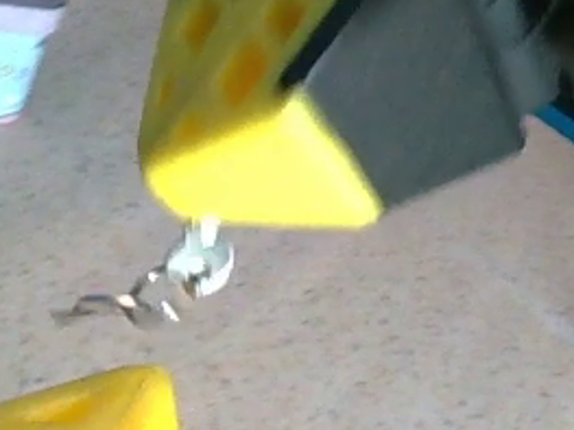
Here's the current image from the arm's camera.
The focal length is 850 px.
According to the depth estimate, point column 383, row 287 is 47.9 centimetres from the camera.
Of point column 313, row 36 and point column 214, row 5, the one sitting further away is point column 214, row 5.
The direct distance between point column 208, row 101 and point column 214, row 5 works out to 2.2 centimetres.
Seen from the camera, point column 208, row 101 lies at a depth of 14.6 centimetres.
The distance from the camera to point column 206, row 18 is 15.7 centimetres.
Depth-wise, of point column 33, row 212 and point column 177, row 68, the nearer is point column 177, row 68.
